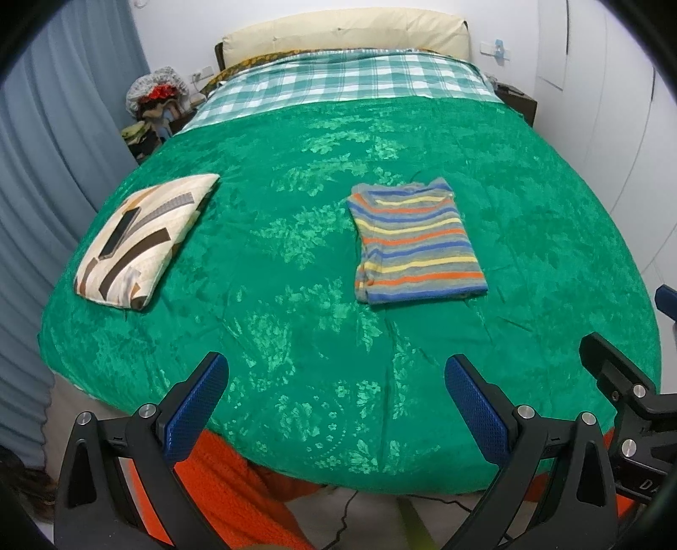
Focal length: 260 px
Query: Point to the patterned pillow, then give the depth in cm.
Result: (140,241), 44.9 centimeters
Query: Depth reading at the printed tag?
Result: I can't see the printed tag here.
